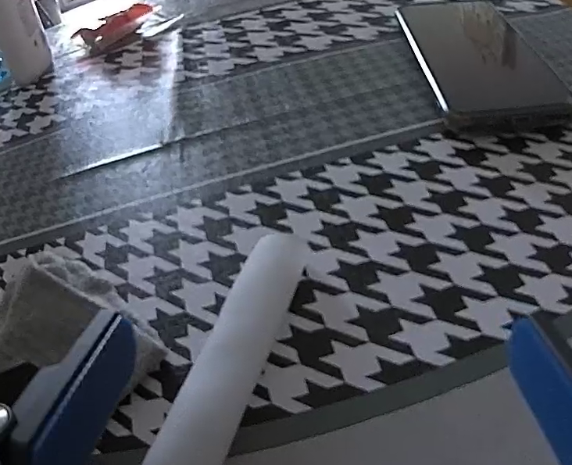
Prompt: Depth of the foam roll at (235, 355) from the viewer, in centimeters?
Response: 14.4

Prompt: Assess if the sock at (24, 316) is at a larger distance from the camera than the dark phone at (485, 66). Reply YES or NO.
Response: NO

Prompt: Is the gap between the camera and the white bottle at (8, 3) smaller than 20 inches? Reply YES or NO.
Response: YES

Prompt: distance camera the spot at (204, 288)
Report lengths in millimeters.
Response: 175

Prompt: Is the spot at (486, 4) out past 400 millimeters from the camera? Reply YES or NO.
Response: NO

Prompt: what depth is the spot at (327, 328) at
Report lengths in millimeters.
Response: 155

